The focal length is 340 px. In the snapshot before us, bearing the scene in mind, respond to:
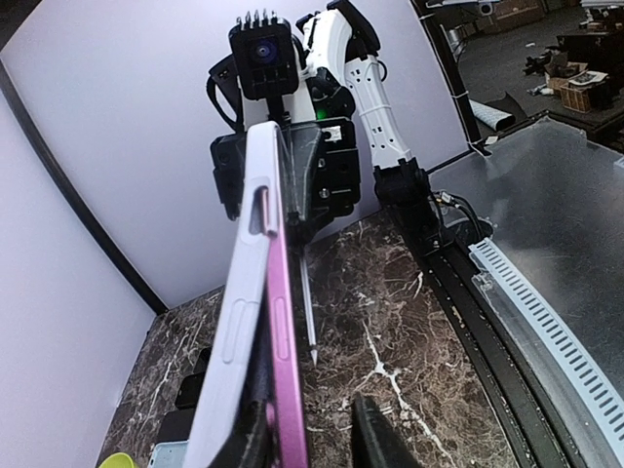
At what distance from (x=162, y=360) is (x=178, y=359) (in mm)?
65

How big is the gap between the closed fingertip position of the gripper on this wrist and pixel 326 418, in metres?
0.350

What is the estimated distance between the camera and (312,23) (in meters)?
0.443

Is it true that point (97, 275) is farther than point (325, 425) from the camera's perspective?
Yes

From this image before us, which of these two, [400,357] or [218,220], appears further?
[218,220]

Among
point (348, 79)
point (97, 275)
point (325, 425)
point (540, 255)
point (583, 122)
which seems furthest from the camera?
point (97, 275)

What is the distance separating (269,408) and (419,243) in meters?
0.550

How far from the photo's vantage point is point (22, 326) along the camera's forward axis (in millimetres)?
512

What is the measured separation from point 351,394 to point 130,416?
1.587ft

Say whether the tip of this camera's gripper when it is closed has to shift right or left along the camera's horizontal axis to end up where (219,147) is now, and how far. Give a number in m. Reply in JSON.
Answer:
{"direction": "left", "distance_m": 0.055}

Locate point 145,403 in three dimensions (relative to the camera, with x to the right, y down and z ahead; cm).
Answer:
(-32.8, 34.9, 58.1)

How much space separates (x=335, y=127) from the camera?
0.211 m

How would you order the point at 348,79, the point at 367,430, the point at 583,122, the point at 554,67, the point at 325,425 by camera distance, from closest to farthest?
the point at 367,430 < the point at 325,425 < the point at 348,79 < the point at 583,122 < the point at 554,67

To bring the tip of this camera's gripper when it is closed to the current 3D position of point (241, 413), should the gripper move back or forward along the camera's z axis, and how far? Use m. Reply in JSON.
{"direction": "back", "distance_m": 0.018}

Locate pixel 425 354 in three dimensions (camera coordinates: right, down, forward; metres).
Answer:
(0.158, 0.155, 0.398)

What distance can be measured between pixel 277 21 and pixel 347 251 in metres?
0.566

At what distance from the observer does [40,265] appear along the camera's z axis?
24.43 inches

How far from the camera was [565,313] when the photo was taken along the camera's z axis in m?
0.317

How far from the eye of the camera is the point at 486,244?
0.491 m

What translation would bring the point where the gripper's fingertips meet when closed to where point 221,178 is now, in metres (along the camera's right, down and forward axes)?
(-0.052, -0.088, 0.102)

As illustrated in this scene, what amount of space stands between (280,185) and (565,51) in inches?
155.35

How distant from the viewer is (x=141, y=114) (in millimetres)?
714

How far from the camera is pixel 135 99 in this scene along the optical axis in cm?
69.5

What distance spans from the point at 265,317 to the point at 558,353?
14.74 inches

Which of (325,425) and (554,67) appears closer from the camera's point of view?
(325,425)

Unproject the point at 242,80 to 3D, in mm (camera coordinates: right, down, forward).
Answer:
(-37, -93, 184)

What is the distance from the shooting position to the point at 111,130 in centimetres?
72.7
